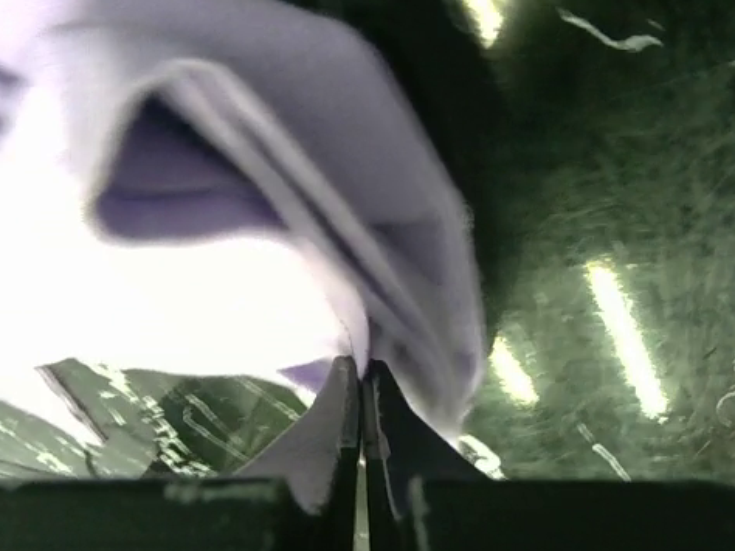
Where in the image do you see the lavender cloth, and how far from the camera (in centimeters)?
(253, 193), 12.2 centimeters

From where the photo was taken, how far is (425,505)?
0.109 ft

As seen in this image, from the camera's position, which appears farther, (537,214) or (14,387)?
(14,387)

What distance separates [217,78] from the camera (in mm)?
106

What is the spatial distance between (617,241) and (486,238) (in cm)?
2.6

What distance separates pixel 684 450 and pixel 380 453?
10.8 cm

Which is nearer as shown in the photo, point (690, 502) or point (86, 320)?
point (690, 502)

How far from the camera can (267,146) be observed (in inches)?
4.46

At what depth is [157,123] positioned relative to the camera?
0.116 meters

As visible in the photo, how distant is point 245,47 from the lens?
0.105 meters

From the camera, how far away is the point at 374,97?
4.26 inches

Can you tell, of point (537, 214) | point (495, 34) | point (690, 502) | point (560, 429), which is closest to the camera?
point (690, 502)

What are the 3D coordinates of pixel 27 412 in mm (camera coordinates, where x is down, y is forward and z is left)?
(99, 434, 246)

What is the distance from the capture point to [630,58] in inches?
3.58

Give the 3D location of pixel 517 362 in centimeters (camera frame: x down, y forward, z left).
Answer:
(2.2, 15.6, -3.9)

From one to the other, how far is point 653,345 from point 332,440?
0.080m

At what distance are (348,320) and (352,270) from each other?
1.2 centimetres

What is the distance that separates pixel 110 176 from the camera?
11.6cm
